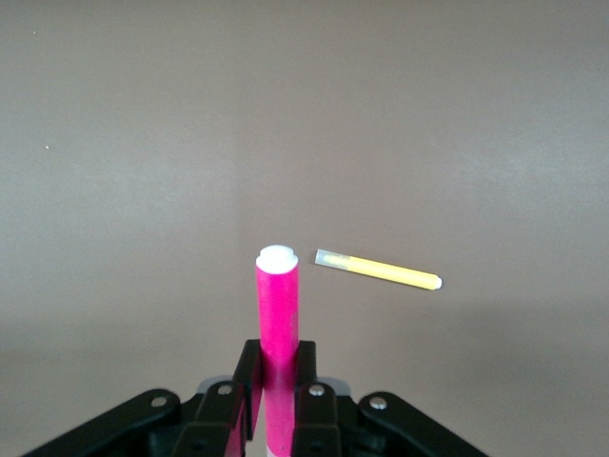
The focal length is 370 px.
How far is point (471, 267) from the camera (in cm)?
37.9
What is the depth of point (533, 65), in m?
0.38
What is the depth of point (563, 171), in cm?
37.6
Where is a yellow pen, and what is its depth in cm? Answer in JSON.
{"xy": [394, 273], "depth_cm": 37.7}
